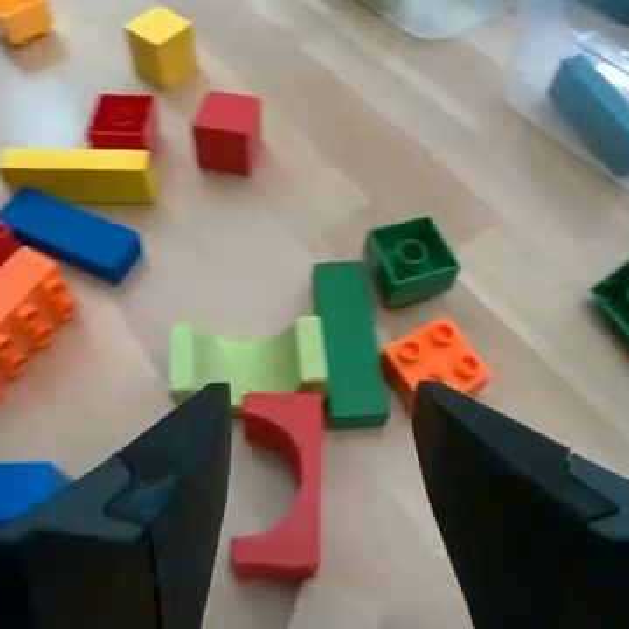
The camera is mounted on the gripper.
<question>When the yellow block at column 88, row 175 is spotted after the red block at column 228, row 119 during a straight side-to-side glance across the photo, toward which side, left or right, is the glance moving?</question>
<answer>left</answer>
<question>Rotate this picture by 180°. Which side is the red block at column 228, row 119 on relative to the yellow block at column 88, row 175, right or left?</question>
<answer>left</answer>
